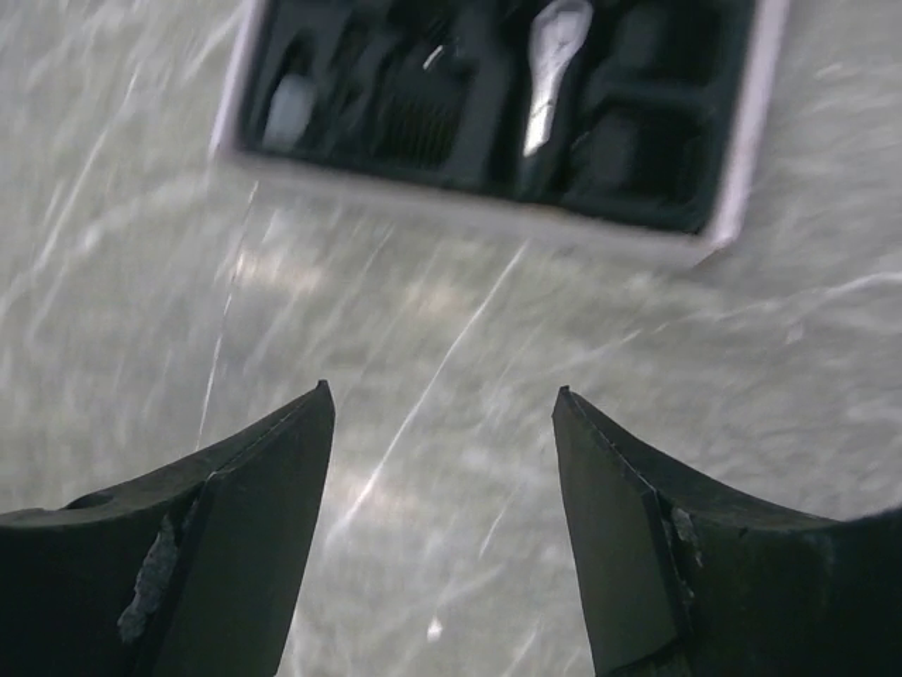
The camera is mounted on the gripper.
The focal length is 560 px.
**would sliding the gripper to the right take it further from the comb guard located at (420,110)? Reply YES or NO.**
YES

**Judging by the camera view, is the clipper located at (553,57) farther away than 9cm from the gripper's fingertips, straight-line? Reply YES or NO.**
YES

**Quick check: if the gripper pushes 30cm straight ahead, do the fingertips stop short of the comb guard located at (420,110)? Reply YES or NO.**
NO

